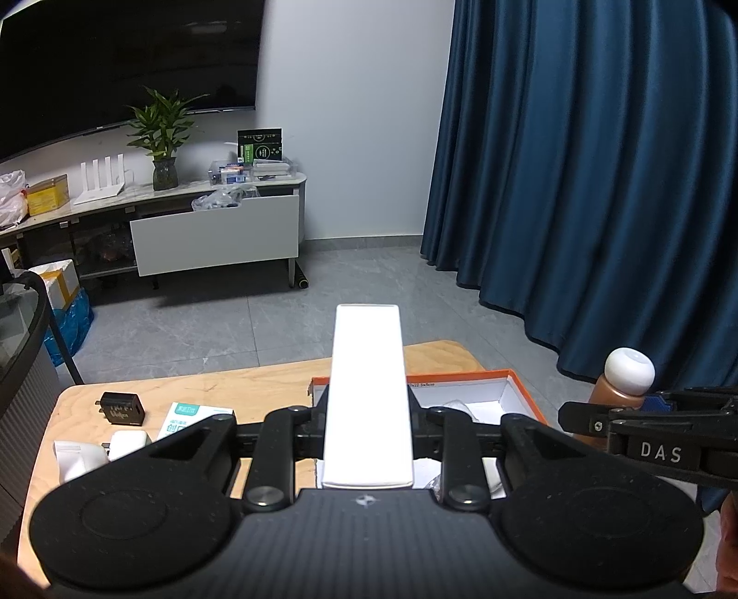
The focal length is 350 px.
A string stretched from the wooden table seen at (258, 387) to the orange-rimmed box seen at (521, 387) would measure 30.6 cm.
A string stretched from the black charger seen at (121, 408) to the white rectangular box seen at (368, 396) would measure 33.4 cm.
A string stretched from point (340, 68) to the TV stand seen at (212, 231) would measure 95.6 cm.
